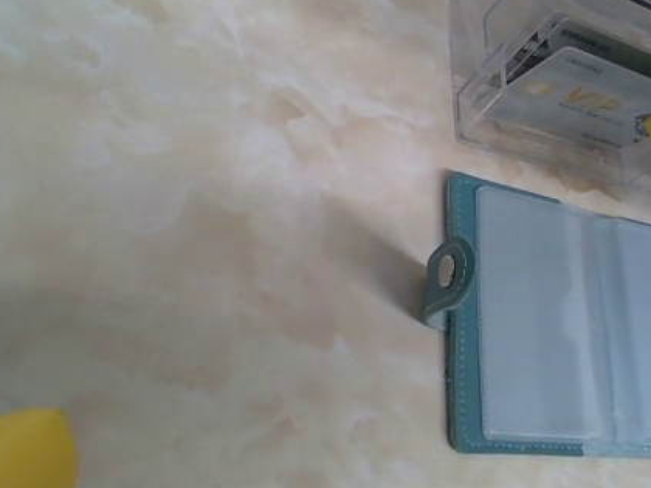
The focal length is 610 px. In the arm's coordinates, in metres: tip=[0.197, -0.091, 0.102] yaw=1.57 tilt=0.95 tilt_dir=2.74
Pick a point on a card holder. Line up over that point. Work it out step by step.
Card holder: at (580, 318)
Spot straight below the gripper: (213, 456)
Offset right in the picture ≈ 0.137 m
Offset up in the picture ≈ 0.053 m
Picture right, in the arm's axes = (cos(yaw), sin(yaw)) = (cos(1.57), sin(1.57)) = (0.001, 1.000)
Picture up, in the arm's axes = (-sin(yaw), cos(yaw)) = (-1.000, 0.001)
Move = offset right × picture right + offset up × picture up = 0.137 × (0.001, 1.000) + 0.053 × (-1.000, 0.001) = (-0.053, 0.137) m
Target = tip + move = (0.197, -0.091) + (-0.053, 0.137) = (0.144, 0.046) m
Length of the move = √((-0.053)² + 0.137²) = 0.147 m
Already lined up (within 0.02 m)? 0.147 ≥ 0.02, so no
